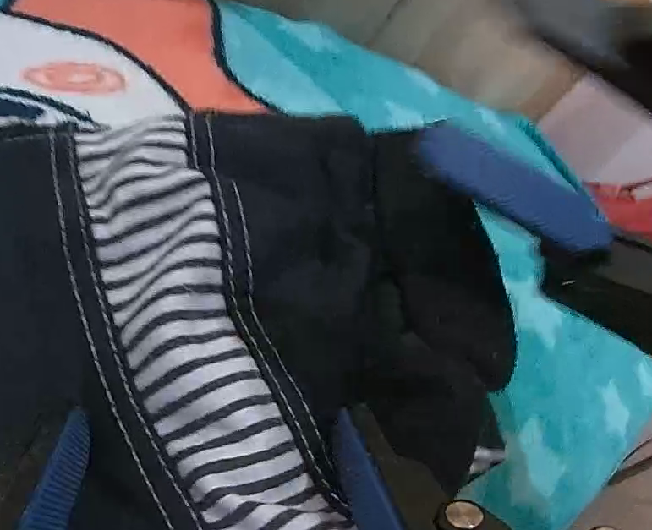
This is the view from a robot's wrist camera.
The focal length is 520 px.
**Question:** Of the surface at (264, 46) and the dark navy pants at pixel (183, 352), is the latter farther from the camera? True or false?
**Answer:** False.

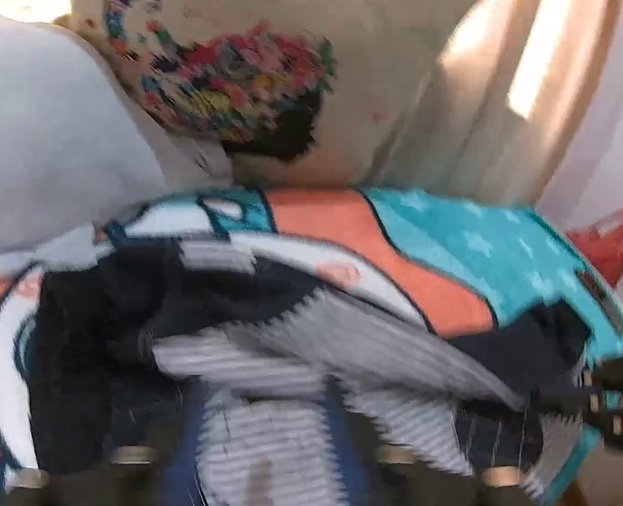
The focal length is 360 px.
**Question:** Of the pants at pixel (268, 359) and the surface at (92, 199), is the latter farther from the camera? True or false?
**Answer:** True.

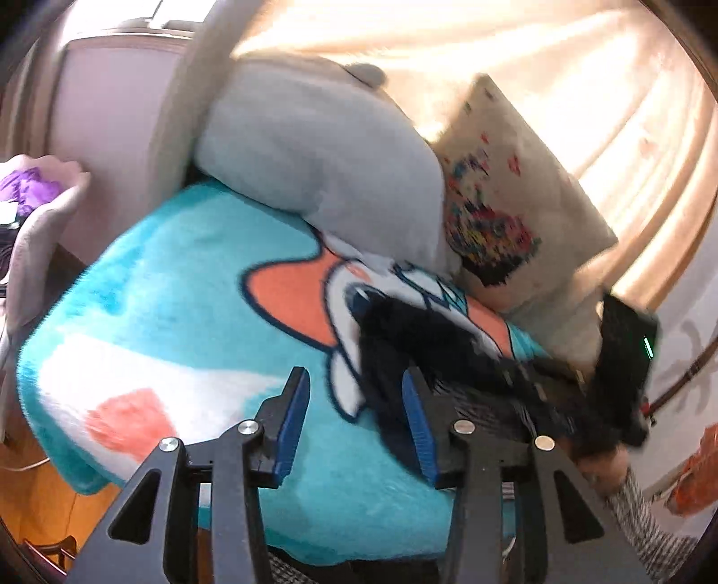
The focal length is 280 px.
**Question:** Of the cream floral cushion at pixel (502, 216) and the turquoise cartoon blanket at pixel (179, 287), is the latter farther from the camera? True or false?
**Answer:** False.

